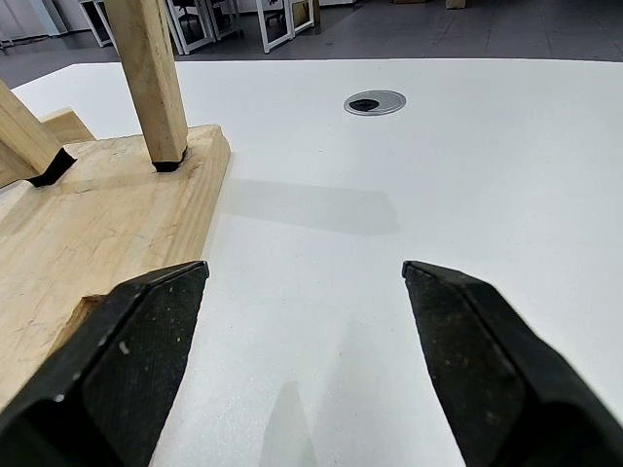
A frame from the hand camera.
**Question:** Please verify whether the lens is less than 10 centimeters from point column 28, row 312. Write 1 for yes and 0 for no.
**Answer:** 0

**Question:** How much farther than point column 423, row 277 is point column 43, row 323 from the camera? Reply in plain English.
**Answer:** Point column 43, row 323 sits deeper in the scene than point column 423, row 277, by 6.3 centimeters.

**Question:** What depth does the camera see point column 291, row 233 at? Reply in plain English.
**Answer:** The estimated depth of point column 291, row 233 from the camera is 19.6 centimeters.

**Question:** Camera-to-point column 451, row 161 range? Reply in plain English.
**Answer:** The range from the camera to point column 451, row 161 is 22.8 centimeters.

